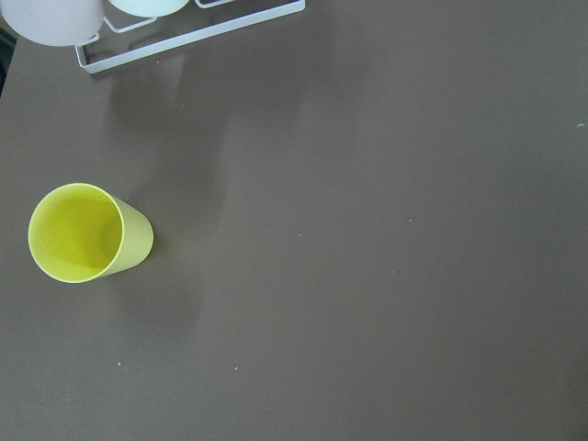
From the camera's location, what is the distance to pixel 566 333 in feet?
1.210

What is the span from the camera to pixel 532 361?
1.209 feet

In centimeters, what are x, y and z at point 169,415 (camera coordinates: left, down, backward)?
(11.3, 17.4, -38.5)

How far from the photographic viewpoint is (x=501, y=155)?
38.7 cm

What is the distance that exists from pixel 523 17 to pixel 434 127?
0.441 feet

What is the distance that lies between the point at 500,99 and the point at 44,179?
0.439 meters

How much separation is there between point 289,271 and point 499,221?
7.59 inches

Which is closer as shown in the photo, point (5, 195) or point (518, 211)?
point (518, 211)

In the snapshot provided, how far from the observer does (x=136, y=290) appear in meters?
0.398

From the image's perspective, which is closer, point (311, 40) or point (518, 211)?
point (518, 211)

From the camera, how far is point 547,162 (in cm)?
38.4

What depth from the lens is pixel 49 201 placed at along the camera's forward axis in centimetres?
32.7

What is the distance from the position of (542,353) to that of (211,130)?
1.174 ft

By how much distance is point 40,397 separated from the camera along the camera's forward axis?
15.53 inches

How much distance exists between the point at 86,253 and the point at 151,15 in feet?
0.681

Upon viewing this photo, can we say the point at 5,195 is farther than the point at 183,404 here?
Yes

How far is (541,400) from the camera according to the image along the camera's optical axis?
36.5cm

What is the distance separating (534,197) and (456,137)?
0.087m

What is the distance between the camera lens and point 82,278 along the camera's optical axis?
333 mm

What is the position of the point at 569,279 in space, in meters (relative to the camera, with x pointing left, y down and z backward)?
(-0.240, 0.050, -0.373)

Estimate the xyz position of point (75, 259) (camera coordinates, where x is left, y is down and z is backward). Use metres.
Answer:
(0.184, 0.031, -0.360)
